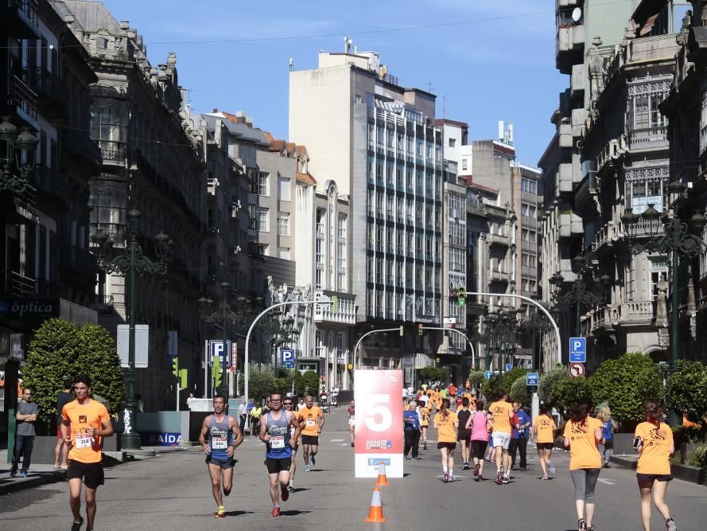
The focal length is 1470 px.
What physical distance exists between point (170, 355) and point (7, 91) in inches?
673

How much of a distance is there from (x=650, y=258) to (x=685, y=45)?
38.7 feet

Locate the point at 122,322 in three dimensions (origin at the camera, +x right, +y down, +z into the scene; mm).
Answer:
(-9772, 2418, 61997)

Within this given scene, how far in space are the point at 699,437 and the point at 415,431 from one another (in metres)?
8.29

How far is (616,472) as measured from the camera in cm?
3321

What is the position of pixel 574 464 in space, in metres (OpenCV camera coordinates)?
(2.71, 2.44, 18.04)

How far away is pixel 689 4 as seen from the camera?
224 ft

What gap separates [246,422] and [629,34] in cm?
2584

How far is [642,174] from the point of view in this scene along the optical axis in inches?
2536

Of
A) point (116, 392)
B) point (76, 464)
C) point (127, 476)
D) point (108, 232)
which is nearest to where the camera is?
point (76, 464)

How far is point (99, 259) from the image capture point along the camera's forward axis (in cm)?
6046

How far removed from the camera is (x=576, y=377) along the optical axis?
46.8 metres

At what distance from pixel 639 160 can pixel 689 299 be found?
15.9 meters

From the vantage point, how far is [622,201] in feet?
219

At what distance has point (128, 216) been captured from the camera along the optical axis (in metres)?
39.4

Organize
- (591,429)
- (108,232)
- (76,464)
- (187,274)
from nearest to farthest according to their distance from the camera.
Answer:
(76,464) < (591,429) < (108,232) < (187,274)

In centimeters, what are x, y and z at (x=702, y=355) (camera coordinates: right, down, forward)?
(1181, 304, 4976)

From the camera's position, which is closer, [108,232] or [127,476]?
[127,476]

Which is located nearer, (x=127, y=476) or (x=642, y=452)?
(x=642, y=452)

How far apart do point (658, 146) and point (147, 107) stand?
2381 centimetres

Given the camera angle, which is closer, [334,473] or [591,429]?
[591,429]

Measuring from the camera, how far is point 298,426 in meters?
21.3

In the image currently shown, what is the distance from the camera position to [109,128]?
62651 millimetres
